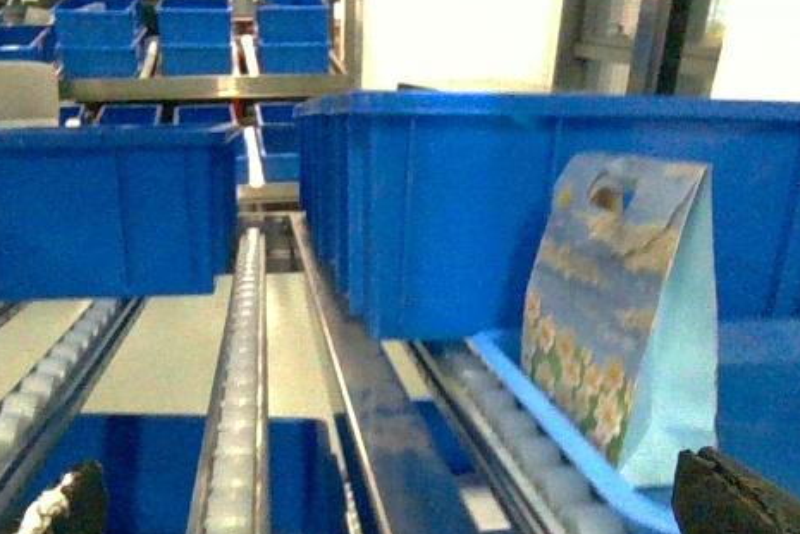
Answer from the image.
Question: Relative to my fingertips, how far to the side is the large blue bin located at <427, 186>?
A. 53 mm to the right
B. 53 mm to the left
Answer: A.

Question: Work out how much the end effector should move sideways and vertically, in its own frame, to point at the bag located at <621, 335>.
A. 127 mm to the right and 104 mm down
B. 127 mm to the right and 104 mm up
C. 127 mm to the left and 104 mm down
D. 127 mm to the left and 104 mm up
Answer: A.

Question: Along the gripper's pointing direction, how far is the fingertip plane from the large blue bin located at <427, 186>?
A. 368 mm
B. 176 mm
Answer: A.

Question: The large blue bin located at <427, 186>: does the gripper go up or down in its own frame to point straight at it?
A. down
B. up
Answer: A.

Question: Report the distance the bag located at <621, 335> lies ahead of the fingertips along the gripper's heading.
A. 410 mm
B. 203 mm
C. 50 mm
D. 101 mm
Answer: B.

